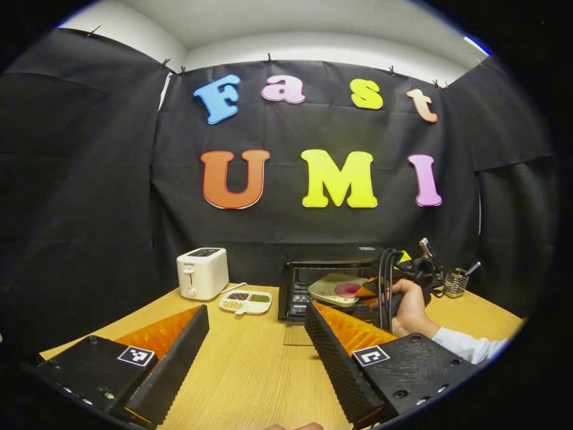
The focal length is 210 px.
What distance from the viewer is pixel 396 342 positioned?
0.070 m

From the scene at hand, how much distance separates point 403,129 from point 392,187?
398 millimetres

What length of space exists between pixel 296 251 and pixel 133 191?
0.730 m

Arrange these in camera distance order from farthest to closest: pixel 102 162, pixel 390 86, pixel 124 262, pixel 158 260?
pixel 390 86 > pixel 158 260 > pixel 124 262 > pixel 102 162

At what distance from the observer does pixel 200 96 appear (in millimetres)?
852

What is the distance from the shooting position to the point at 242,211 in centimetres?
83.9

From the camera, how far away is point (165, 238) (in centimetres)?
80.4

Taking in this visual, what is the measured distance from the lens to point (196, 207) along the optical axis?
32.29 inches

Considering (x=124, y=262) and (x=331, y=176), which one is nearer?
(x=124, y=262)

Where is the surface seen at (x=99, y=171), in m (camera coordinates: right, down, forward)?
(-0.657, -0.184, 0.491)

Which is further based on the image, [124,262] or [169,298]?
[124,262]

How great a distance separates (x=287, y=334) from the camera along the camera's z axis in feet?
1.358

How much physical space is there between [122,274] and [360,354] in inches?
33.63

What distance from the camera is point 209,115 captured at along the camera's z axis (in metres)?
0.859

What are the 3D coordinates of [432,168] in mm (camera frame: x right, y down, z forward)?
(756, -266, 836)

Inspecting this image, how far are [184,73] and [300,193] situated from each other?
1.084m

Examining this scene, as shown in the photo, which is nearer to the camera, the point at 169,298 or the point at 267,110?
the point at 169,298

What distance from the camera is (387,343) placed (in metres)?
0.071

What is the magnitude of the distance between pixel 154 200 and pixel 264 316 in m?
0.714

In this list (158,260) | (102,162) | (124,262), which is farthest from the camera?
(158,260)

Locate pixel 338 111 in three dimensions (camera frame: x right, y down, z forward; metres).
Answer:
(0.274, -0.584, 0.890)

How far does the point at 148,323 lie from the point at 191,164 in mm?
742

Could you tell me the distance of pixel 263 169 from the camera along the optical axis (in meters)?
0.862
